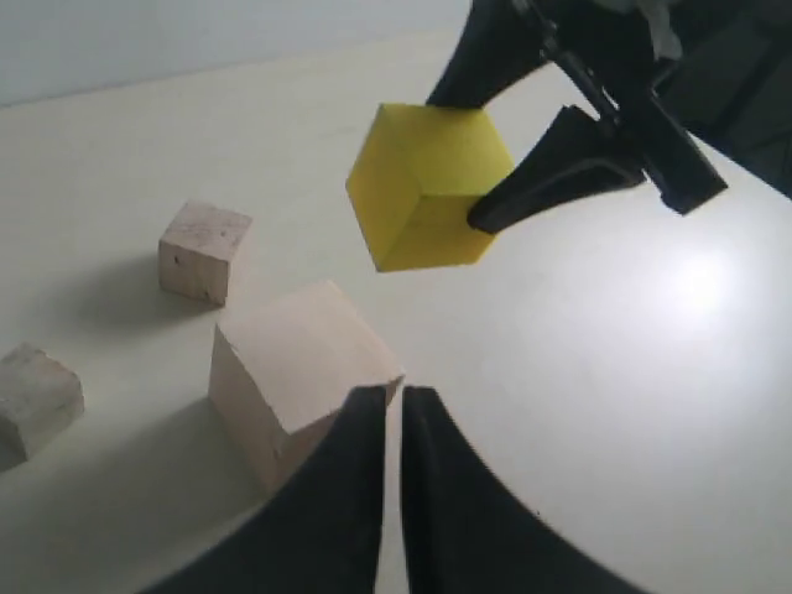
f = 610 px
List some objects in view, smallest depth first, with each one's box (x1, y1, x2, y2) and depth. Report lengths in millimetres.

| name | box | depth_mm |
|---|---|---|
| wooden block | [0, 344, 84, 459] | 326 |
| wooden block | [209, 282, 403, 495] | 326 |
| wooden block | [158, 202, 252, 306] | 410 |

